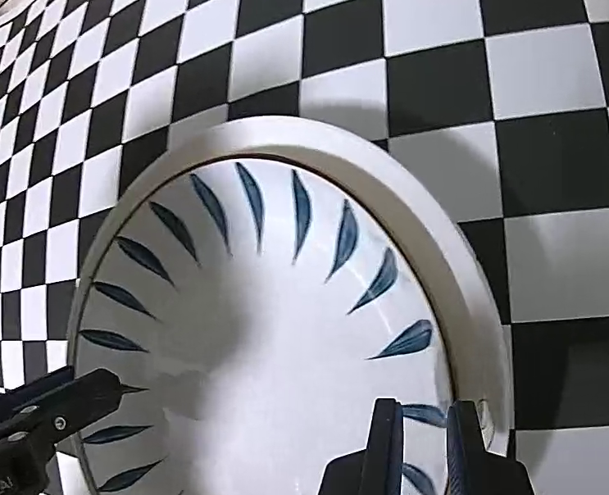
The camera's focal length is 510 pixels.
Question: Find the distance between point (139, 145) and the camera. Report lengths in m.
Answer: 0.282 m.

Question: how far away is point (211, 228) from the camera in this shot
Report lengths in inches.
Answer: 8.0 in.

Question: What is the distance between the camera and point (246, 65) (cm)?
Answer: 24.6 cm.

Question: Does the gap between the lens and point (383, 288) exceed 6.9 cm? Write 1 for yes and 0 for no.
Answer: 1

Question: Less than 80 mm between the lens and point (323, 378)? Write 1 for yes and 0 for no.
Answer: 0

